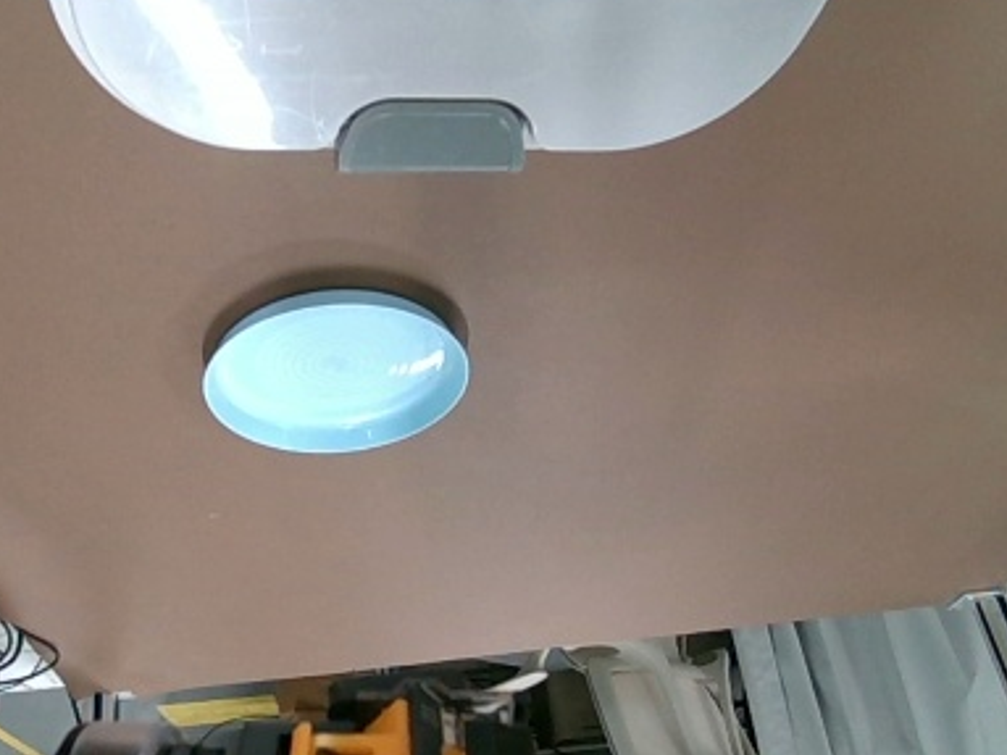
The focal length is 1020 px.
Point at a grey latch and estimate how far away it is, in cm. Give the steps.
Location: (427, 135)
Edge pixels: (337, 135), (529, 135)
Size in the image = 529 − 337 = 192 px
Physical size ≈ 6.5 cm
Distance from the camera = focal length × physical size / size in the image = 1020 × 6.5 / 192 = 34.5 cm
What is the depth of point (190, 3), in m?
0.290
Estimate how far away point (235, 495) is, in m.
0.868
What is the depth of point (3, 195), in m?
0.547
